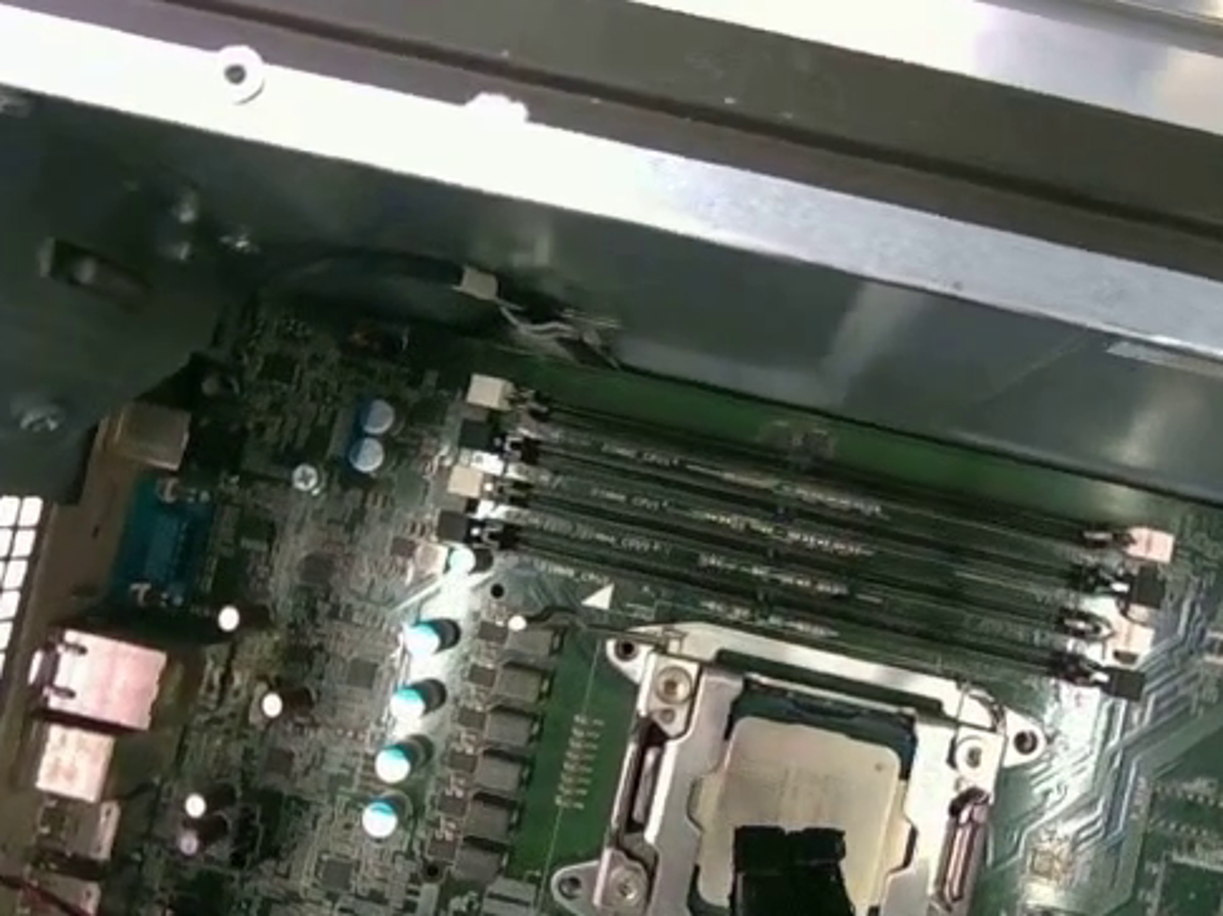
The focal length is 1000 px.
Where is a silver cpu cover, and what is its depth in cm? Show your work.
Location: (793, 736)
Edges: (621, 772), (985, 855)
Size in pixels = sqrt((985 - 621)**2 + (855 - 772)**2) = 373 px
True size ~ 8.3 cm
Distance = focal length * true size / size in pixels = 1000 * 8.3 / 373 = 22.3 cm
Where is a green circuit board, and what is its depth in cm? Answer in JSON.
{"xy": [1173, 839], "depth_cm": 22.8}
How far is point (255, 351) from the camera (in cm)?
23.5
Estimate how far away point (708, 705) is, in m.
0.223
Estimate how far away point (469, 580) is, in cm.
23.2
